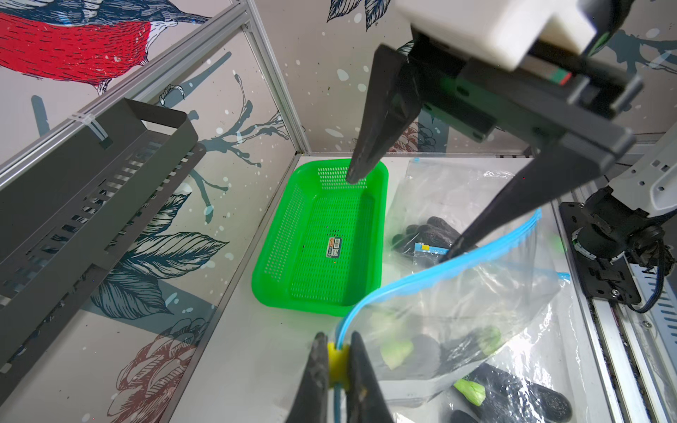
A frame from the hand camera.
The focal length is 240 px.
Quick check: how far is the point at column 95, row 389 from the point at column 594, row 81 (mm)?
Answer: ~677 millimeters
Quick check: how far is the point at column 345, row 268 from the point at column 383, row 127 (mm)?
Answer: ~436 millimeters
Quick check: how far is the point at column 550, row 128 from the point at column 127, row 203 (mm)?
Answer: ~382 millimeters
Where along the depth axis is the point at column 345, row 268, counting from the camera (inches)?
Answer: ~21.9 inches
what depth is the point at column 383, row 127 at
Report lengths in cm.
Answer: ~16.2 centimeters
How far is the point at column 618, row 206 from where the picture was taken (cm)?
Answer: ~36.5 centimeters
